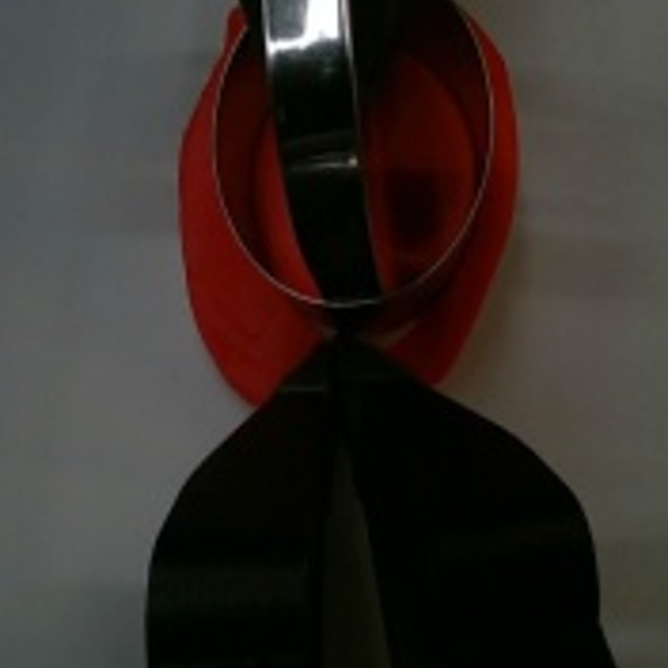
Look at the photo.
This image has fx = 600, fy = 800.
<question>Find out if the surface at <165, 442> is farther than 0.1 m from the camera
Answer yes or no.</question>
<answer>yes</answer>
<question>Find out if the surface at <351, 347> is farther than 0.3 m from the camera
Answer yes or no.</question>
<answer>no</answer>
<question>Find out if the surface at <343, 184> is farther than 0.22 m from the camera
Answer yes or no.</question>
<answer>no</answer>
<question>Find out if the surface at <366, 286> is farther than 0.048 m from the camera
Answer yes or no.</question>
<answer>yes</answer>
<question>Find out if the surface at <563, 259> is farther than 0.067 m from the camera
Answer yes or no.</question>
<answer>yes</answer>
